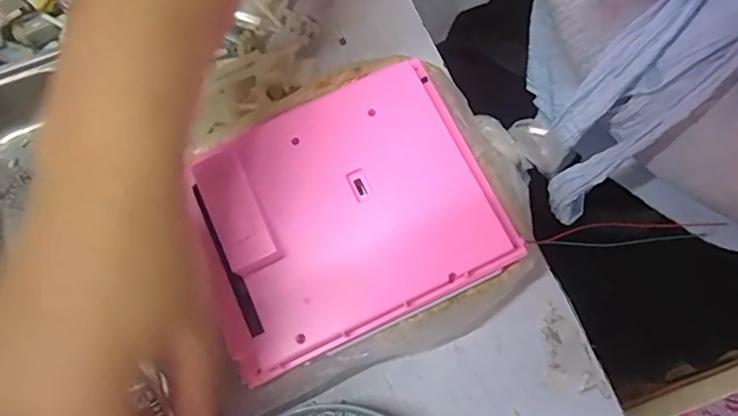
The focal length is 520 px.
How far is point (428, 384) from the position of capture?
30.6cm

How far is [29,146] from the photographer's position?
1.124ft

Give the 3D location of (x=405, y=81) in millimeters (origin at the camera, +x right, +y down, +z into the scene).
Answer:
(21, -72, 299)

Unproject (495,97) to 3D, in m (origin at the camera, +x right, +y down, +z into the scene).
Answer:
(0.097, -0.085, 0.401)

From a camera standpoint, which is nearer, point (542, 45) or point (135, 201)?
point (135, 201)

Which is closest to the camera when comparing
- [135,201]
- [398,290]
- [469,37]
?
[135,201]

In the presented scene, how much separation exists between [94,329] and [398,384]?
186mm

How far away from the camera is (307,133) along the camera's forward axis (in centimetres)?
28.6

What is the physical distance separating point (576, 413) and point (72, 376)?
0.261m

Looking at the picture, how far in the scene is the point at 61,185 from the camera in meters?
0.175

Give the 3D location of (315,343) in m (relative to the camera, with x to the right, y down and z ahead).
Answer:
(-0.026, 0.067, 0.260)

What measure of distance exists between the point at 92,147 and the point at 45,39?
23.9 centimetres

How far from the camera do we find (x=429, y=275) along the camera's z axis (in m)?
0.263

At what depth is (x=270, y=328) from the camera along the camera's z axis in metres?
0.258

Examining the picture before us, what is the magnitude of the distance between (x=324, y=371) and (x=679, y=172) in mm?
215

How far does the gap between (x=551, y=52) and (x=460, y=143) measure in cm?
12.7

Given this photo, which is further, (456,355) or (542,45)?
(542,45)

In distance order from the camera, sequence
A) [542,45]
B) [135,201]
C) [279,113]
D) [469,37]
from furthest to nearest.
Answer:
1. [469,37]
2. [542,45]
3. [279,113]
4. [135,201]

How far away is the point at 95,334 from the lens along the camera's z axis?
0.169 m

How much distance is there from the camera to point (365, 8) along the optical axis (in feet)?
1.222

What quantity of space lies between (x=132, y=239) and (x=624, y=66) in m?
0.233

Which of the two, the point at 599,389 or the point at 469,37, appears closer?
the point at 599,389

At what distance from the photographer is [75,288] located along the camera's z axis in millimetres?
170
